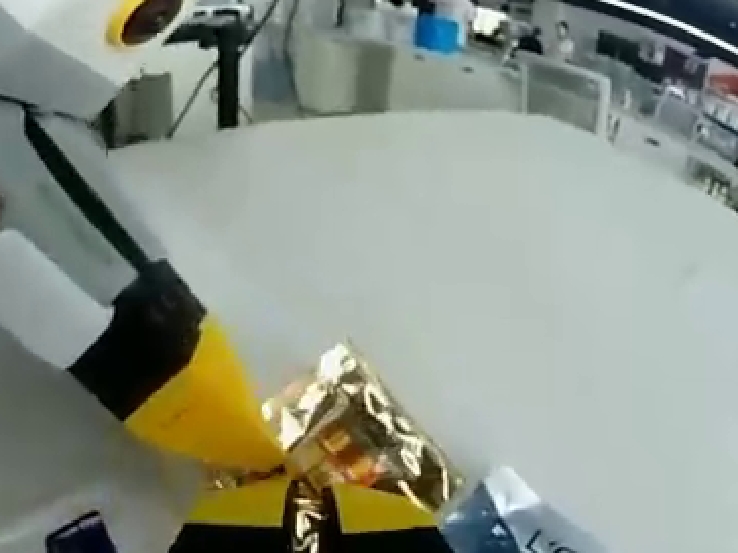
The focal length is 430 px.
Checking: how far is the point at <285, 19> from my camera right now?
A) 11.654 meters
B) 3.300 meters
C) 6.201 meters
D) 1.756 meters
B
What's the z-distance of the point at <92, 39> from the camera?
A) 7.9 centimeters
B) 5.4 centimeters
A
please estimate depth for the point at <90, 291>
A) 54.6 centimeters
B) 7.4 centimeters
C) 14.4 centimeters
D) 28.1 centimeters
B
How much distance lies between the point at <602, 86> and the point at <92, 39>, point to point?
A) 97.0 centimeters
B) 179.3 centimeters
B
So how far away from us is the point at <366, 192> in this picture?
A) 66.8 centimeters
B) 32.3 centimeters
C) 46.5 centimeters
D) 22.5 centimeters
B
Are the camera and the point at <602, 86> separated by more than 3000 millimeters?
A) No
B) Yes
A
